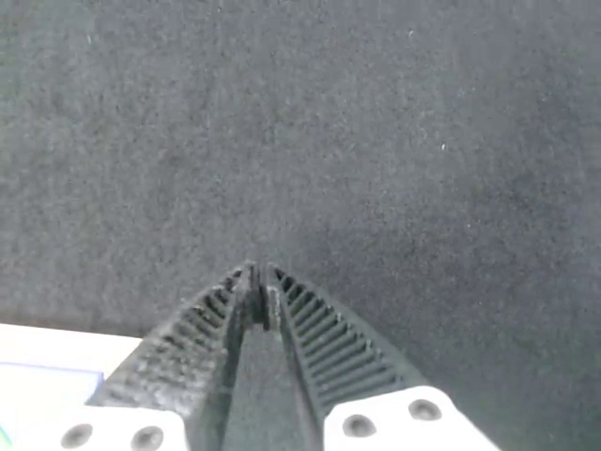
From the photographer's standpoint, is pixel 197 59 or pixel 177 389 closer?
pixel 177 389

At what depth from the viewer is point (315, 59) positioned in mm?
168

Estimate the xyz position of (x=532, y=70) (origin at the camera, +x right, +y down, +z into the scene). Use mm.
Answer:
(93, -58, 167)

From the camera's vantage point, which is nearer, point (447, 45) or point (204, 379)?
point (204, 379)

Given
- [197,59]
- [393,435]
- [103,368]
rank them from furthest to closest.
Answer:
[197,59], [103,368], [393,435]

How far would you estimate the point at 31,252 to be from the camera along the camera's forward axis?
0.513 feet

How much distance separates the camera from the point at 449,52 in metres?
0.168

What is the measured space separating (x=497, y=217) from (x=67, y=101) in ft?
0.553

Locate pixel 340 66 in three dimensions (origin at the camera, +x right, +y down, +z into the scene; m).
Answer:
(0.018, -0.060, 0.167)

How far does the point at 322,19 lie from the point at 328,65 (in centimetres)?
2.0

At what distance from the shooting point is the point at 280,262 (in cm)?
15.5

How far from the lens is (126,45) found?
0.168 metres

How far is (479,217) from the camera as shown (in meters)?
0.158

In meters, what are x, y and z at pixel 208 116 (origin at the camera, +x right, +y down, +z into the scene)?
(-0.033, -0.040, 0.164)

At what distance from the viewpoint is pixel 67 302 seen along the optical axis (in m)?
0.154

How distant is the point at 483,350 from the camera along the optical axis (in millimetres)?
151

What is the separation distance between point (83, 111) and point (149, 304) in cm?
7.8

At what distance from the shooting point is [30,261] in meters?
0.156

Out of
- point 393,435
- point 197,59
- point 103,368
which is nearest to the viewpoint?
point 393,435

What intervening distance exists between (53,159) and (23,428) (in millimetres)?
94

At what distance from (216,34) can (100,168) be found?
69 millimetres

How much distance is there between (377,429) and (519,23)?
0.549ft

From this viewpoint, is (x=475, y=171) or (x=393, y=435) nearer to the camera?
(x=393, y=435)
